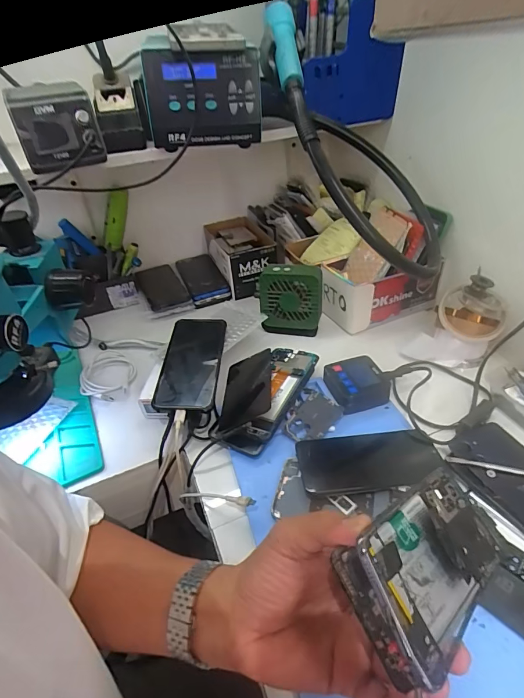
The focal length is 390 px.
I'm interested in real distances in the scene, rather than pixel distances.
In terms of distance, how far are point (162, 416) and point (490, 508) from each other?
0.390m

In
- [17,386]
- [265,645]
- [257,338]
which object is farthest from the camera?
[257,338]

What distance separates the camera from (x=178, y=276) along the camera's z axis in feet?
2.573

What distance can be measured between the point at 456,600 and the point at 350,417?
10.02 inches

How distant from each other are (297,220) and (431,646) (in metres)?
0.648

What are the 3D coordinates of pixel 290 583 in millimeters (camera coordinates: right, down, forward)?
(18, 148, 243)

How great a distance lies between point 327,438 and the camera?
0.460m

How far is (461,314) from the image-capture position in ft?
1.844

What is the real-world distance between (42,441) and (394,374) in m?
0.475

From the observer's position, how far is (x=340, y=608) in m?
0.265

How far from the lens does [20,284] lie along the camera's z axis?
46.5cm

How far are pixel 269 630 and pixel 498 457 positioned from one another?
31.2cm

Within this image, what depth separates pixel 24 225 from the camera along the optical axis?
46.9cm

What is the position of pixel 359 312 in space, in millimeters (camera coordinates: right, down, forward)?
(156, -58, 614)

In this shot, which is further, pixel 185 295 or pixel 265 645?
pixel 185 295

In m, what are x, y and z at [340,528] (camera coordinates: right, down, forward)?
(0.045, 0.104, 0.222)

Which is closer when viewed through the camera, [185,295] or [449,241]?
[449,241]

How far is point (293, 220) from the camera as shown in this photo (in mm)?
707

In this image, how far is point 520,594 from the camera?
1.063 feet

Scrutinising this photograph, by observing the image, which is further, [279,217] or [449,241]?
[279,217]

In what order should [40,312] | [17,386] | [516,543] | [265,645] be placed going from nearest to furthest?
1. [265,645]
2. [516,543]
3. [17,386]
4. [40,312]

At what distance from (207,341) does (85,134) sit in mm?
403

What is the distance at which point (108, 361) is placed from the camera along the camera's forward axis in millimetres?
622
